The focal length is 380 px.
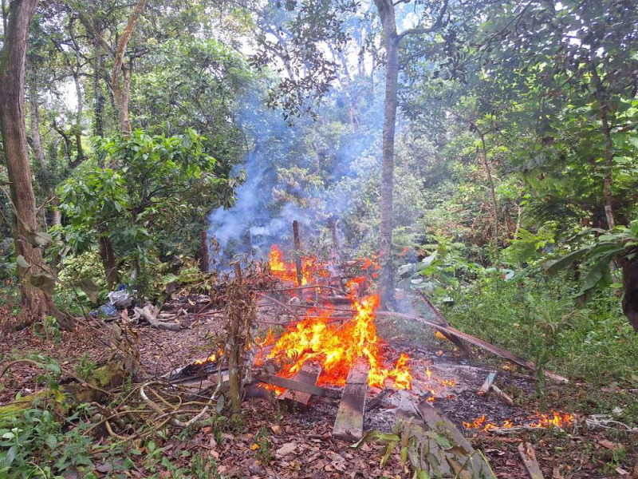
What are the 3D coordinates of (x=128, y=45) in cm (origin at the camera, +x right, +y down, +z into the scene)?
(-668, -679, 1331)

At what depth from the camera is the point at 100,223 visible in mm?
7555

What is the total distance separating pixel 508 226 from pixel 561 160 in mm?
8543

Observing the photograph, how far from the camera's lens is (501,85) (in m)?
6.02

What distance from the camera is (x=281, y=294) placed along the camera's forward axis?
8062 mm

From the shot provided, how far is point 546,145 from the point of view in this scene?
5.07 metres

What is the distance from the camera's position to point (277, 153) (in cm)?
1458

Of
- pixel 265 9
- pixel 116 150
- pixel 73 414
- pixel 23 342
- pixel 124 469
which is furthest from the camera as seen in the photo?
pixel 265 9

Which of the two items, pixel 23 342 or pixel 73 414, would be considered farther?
pixel 23 342

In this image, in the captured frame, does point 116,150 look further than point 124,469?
Yes

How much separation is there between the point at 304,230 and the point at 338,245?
2056mm

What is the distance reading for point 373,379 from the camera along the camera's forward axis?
4.69 meters

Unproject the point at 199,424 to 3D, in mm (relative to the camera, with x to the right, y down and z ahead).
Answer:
(-1115, 1726, 3543)

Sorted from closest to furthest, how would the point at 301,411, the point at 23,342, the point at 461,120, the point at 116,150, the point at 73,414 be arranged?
1. the point at 73,414
2. the point at 301,411
3. the point at 23,342
4. the point at 116,150
5. the point at 461,120

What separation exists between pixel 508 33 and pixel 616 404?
429 cm

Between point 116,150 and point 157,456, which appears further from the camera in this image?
point 116,150

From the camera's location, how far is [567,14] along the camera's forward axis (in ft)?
13.8

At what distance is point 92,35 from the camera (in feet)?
40.4

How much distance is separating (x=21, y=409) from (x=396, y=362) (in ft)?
13.7

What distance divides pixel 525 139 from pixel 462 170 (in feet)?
28.7

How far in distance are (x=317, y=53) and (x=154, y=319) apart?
6.35 metres

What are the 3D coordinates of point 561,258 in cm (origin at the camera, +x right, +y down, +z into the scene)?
(211, 16, 330)

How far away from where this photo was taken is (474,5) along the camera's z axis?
6172 mm
